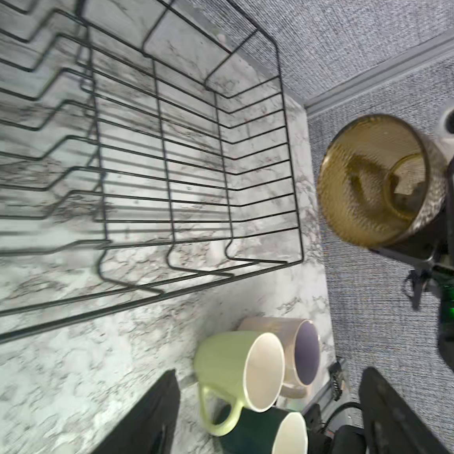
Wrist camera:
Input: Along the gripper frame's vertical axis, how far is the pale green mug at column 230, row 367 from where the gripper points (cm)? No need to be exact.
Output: Down 18 centimeters.
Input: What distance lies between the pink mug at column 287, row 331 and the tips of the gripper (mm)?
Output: 294 millimeters.
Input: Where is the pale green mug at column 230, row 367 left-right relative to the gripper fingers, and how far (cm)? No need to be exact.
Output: Left 4 centimeters.
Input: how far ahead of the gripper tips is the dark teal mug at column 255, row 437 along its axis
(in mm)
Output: 123 millimeters.
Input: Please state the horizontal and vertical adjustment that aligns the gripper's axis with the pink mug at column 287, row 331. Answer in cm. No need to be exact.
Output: Shift 3 centimeters right and 20 centimeters down.
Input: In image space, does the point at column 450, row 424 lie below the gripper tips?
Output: Yes.
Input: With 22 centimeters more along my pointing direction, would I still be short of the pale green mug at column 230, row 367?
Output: No.
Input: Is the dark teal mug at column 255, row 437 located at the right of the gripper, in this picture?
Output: No.
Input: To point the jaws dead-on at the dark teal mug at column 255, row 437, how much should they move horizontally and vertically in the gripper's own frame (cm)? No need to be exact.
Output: Left 1 centimeter / down 26 centimeters.
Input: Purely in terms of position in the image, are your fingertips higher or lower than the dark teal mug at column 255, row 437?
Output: In the image, the fingertips appear higher than the dark teal mug at column 255, row 437.
